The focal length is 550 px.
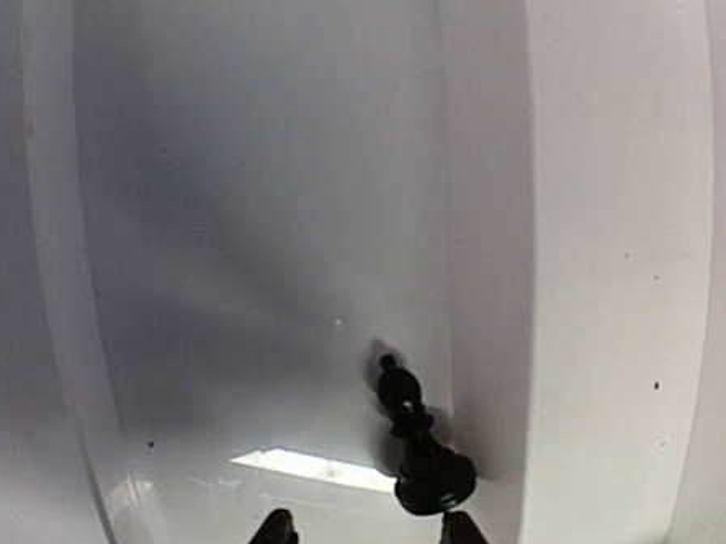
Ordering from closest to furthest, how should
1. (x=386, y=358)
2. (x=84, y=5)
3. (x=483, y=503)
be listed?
(x=84, y=5) → (x=386, y=358) → (x=483, y=503)

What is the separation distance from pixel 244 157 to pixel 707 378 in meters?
0.166

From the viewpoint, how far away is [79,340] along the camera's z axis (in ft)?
0.330

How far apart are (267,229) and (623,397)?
119mm

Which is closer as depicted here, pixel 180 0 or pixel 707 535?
pixel 180 0

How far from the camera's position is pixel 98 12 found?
90mm

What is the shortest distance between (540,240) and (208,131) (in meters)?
0.082

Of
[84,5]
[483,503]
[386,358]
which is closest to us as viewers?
[84,5]

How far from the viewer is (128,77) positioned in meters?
0.095

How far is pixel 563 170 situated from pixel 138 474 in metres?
0.124

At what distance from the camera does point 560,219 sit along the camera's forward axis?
0.436 feet

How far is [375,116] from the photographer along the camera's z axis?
0.112 m

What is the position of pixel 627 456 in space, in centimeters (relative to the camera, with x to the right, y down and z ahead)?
(8.7, 6.2, 16.1)

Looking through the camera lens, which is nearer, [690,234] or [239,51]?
[239,51]

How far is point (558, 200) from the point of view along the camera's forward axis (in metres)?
0.132

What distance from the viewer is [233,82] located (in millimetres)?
101

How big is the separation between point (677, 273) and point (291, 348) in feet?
0.394

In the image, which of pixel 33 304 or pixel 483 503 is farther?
pixel 483 503

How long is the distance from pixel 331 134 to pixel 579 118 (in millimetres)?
66

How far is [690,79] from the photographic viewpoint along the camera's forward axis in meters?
0.142

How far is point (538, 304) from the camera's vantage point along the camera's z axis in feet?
0.445

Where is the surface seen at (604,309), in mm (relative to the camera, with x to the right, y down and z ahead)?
(67, 11, 144)

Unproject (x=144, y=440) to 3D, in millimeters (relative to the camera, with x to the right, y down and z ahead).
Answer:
(-47, 36, 108)
